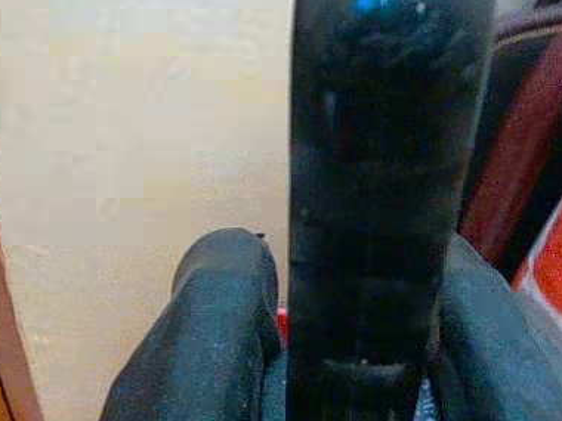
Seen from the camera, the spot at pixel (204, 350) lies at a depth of 63 mm.
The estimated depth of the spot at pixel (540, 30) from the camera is 532 mm.
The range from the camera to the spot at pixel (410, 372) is 62 mm.
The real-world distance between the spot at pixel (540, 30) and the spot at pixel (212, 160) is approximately 322 mm.
